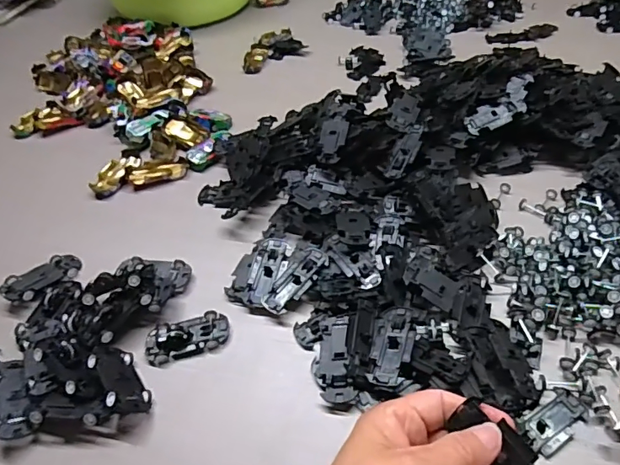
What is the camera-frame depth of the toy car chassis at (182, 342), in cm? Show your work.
Opposite edges: (144, 350), (230, 324)
Physical size across the view ≈ 7.1 cm
Apparent size = √((230 − 144)² + (350 − 324)²) = 90 px
Focal length ≈ 490 px
Depth = focal length × physical size / apparent size = 490 × 7.1 / 90 = 38.7 cm
